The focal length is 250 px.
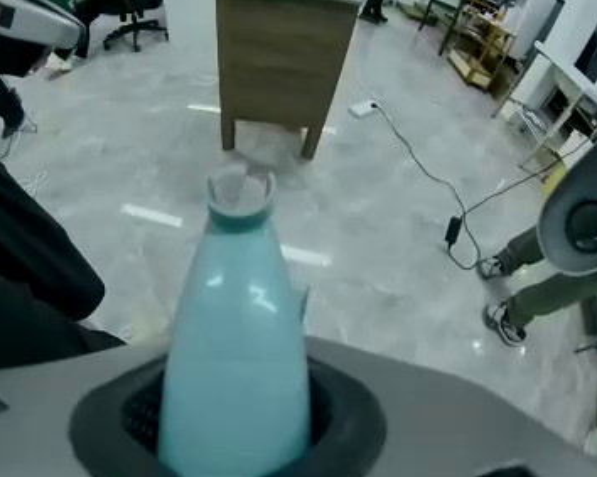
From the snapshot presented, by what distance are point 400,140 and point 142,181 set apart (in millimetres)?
1480

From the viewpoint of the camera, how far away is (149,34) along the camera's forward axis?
172.8 cm

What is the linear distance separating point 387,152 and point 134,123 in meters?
1.475

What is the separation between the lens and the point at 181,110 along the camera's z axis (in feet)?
4.183

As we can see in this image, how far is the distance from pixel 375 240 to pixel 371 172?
393 mm

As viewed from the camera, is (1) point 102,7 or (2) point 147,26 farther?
(2) point 147,26

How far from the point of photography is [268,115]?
3.331 feet

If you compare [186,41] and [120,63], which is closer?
[120,63]

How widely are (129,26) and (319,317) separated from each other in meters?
2.828

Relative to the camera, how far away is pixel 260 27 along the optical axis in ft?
2.207

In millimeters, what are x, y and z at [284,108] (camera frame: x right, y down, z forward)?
(-44, -540, 988)

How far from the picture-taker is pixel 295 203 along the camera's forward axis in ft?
3.715

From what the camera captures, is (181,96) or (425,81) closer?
(181,96)

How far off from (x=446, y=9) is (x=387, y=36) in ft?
6.131

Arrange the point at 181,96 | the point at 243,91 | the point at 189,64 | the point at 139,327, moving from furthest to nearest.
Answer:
the point at 189,64 > the point at 181,96 > the point at 243,91 > the point at 139,327

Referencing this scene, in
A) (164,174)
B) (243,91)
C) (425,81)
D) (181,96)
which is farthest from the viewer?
(425,81)

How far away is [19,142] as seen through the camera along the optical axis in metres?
0.920

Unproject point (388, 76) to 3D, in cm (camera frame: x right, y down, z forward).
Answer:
(82.4, -132.2, 192.0)

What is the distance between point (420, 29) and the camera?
117.73 inches

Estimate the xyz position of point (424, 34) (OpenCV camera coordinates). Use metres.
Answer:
(1.943, -2.747, 2.907)

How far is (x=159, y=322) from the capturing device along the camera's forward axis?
793mm

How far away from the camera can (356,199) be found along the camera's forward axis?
1212 mm

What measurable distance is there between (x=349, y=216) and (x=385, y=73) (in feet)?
5.285
